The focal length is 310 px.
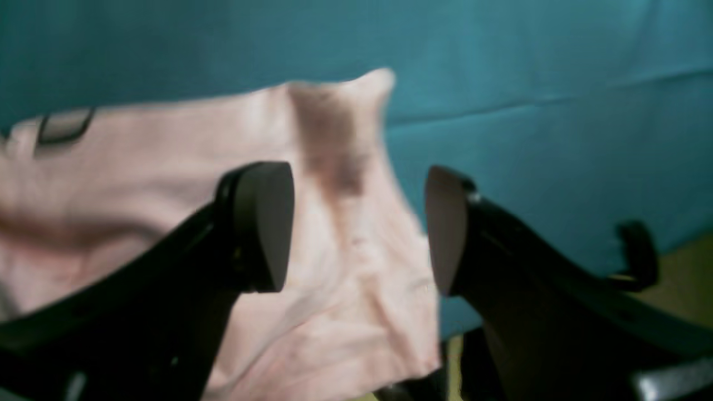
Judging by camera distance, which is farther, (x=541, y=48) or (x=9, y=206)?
(x=541, y=48)

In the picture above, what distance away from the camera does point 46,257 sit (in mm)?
176

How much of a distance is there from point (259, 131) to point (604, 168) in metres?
0.317

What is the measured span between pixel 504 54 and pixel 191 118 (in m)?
0.273

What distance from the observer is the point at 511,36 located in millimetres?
288

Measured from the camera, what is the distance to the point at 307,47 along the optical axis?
0.245 meters

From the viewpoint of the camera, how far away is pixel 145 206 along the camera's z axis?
0.187 m

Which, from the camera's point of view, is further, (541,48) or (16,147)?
(541,48)

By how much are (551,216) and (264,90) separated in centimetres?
26.4

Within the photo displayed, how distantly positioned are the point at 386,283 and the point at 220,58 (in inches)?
8.20

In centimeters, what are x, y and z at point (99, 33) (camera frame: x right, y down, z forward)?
(-18.3, -11.9, 21.4)

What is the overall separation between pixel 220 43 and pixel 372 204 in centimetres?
16.8

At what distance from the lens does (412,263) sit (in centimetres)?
23.2

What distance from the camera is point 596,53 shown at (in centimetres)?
30.8

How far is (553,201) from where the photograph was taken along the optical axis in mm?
273

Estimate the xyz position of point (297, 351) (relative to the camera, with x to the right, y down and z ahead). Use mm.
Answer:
(-40, 101, 203)

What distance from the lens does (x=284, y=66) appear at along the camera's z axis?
0.781ft

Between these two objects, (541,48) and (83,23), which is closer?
(83,23)

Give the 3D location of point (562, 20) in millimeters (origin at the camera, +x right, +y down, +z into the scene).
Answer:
(206, -181, 303)

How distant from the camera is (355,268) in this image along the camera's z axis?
0.725 ft

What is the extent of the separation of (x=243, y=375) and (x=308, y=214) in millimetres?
108
